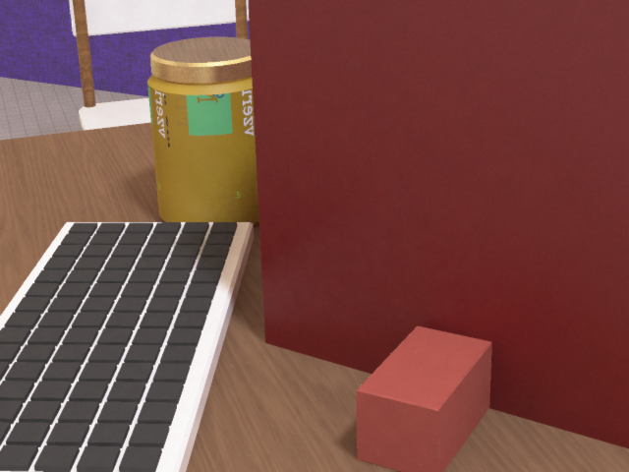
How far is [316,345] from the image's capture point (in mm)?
607

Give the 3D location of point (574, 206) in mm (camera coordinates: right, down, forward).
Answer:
(115, -13, 495)

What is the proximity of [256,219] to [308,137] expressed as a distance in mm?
220

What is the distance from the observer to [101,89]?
4.51 m

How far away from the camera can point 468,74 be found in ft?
1.64

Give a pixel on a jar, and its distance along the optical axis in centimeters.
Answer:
(203, 131), 73.8 centimeters

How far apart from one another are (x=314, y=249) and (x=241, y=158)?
18.4 cm

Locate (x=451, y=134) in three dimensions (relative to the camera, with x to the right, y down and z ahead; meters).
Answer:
(0.063, -0.047, 0.516)

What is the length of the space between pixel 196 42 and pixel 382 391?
36.1 centimetres

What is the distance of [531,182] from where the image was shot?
503mm

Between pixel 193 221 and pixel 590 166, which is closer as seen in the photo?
pixel 590 166

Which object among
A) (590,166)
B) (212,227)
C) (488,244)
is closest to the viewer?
(590,166)

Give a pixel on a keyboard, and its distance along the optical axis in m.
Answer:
(117, 345), 0.594 m

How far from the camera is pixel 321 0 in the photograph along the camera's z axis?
52.9cm

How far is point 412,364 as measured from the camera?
20.65 inches

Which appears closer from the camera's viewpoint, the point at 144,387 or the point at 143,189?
the point at 144,387

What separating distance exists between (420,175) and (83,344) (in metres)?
0.21

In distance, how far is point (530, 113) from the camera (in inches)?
19.34

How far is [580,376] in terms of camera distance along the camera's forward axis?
0.52 meters
